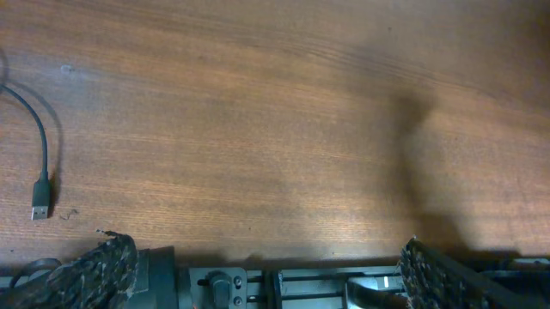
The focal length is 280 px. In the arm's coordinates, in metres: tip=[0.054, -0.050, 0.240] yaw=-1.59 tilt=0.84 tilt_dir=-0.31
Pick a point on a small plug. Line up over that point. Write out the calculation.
Small plug: pixel (40, 191)
Spot straight below the gripper: (208, 252)
Error right in the picture ≈ -0.175 m
Error up in the picture ≈ 0.057 m
Picture right, in the arm's axes = (cos(yaw), sin(yaw)) = (cos(-1.59), sin(-1.59)) = (-0.019, -1.000)
Picture up, in the arm's axes = (-sin(yaw), cos(yaw)) = (1.000, -0.019)
Move = error right × picture right + error up × picture up = -0.175 × (-0.019, -1.000) + 0.057 × (1.000, -0.019) = (0.060, 0.174) m
Target = tip + move = (0.054, -0.050) + (0.060, 0.174) = (0.114, 0.124) m
Distance to move = √(0.060² + 0.174²) = 0.184 m
Lined up before the move (within 0.02 m)? 0.184 ≥ 0.02, so no
